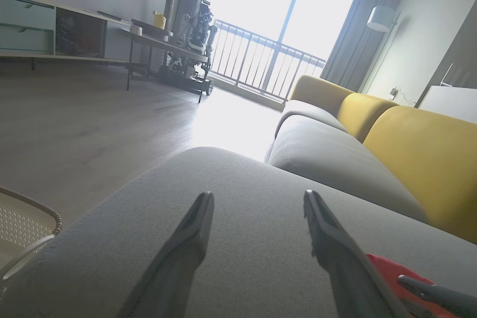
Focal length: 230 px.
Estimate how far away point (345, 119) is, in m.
2.216
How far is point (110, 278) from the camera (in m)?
0.216
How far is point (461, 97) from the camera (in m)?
1.316
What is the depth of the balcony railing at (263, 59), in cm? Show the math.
Actual size: about 79.9 cm
Edges: (252, 90), (271, 39)
Size in the image = sqrt((271 - 252)^2 + (90 - 39)^2) = 54 px
Depth = focal length * actual size / size in the image = 230 * 79.9 / 54 = 340.3 cm
